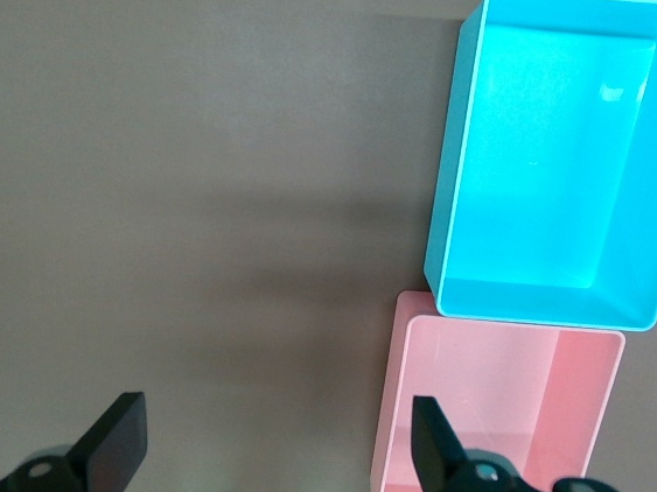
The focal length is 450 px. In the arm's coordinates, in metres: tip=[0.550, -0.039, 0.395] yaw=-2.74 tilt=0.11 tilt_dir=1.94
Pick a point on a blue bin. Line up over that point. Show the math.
Blue bin: pixel (456, 170)
Where the gripper would land: (302, 216)
Offset right in the picture ≈ 0.155 m
Offset up in the picture ≈ 0.061 m
Picture right, in the arm's axes = (cos(yaw), sin(yaw)) = (cos(-2.74), sin(-2.74)) = (-0.920, -0.391)
Picture up, in the arm's axes = (-sin(yaw), cos(yaw)) = (0.391, -0.920)
Move = offset right × picture right + offset up × picture up = 0.155 × (-0.920, -0.391) + 0.061 × (0.391, -0.920) = (-0.119, -0.117) m
Target = tip + move = (0.550, -0.039) + (-0.119, -0.117) = (0.431, -0.156) m
Distance to move = √((-0.119)² + (-0.117)²) = 0.167 m
Already lined up (within 0.02 m)? 0.167 ≥ 0.02, so no
